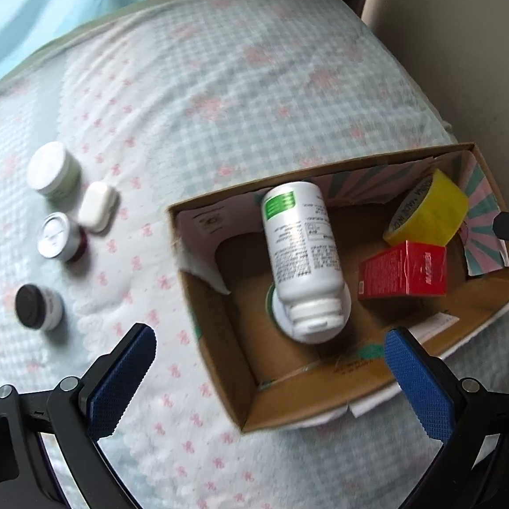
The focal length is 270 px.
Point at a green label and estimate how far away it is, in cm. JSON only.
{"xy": [280, 205], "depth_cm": 18.9}
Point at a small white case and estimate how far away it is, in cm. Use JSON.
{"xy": [96, 206], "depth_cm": 26.0}
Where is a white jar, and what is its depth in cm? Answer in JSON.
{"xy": [53, 170], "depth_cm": 24.0}
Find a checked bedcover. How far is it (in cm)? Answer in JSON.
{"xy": [227, 89], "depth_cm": 31.3}
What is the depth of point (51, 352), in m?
0.237
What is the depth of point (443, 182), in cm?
21.0
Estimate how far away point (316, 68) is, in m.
0.333
